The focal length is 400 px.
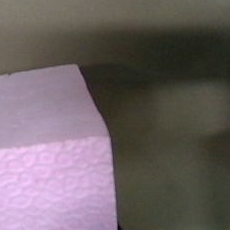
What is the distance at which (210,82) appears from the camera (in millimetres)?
211

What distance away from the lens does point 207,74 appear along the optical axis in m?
0.21

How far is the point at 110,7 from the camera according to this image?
181 mm

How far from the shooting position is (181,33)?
0.645 feet

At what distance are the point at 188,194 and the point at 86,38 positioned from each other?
0.11 metres

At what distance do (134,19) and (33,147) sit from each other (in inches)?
4.34

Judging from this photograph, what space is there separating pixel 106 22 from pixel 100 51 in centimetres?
1.4

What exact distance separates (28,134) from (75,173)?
15 mm

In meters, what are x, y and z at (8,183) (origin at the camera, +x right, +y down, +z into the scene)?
(-0.026, 0.017, 0.096)

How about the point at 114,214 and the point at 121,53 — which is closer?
the point at 114,214

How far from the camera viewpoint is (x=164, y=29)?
0.19 metres

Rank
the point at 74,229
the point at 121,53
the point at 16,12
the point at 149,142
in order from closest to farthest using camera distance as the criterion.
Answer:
the point at 74,229, the point at 16,12, the point at 121,53, the point at 149,142

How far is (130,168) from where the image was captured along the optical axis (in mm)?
215

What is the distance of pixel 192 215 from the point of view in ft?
0.78

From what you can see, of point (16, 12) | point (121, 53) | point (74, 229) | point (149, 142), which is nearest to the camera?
point (74, 229)

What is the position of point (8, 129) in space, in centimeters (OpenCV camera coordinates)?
(-2.8, 0.4, 10.3)

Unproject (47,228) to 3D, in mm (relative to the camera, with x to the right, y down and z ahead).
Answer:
(-18, 29, 104)

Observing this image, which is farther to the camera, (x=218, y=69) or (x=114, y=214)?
(x=218, y=69)

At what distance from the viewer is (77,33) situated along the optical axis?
7.10 inches

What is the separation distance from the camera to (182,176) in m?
0.23

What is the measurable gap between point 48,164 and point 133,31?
108mm

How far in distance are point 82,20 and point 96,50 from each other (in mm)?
16
